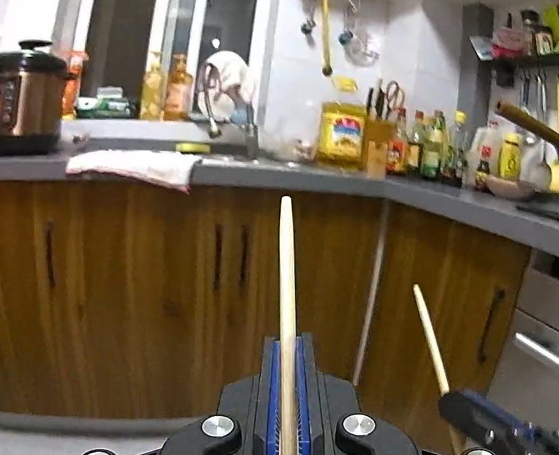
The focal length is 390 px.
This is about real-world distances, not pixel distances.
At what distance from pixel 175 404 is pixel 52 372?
0.36m

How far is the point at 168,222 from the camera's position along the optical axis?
874 millimetres

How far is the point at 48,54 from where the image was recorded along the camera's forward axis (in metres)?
0.84

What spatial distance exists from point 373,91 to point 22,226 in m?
1.21

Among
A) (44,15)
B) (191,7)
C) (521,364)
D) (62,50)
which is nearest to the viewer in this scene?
(521,364)

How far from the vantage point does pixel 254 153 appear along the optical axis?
131.2 centimetres

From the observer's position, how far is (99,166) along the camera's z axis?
767 millimetres

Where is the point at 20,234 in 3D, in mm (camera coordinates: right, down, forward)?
(-603, 7, 770)

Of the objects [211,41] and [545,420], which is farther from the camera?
[211,41]

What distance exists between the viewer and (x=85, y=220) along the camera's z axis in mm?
815

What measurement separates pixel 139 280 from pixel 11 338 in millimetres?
396

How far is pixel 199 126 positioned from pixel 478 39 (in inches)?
42.42

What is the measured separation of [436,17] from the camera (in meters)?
1.27

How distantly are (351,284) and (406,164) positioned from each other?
1.535 ft

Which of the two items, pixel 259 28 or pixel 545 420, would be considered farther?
pixel 259 28

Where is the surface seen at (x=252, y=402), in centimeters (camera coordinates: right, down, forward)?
(-0.7, 4.1, 8.6)

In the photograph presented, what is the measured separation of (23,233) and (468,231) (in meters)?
0.97

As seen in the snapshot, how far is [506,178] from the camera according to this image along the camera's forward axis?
116.1cm

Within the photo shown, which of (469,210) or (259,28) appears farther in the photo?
(259,28)

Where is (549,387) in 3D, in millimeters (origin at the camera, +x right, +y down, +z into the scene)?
(441, 254, 490)

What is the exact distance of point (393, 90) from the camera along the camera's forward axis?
4.387ft

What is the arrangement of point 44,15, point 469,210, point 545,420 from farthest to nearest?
point 44,15, point 469,210, point 545,420

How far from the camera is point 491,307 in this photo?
64.2 cm
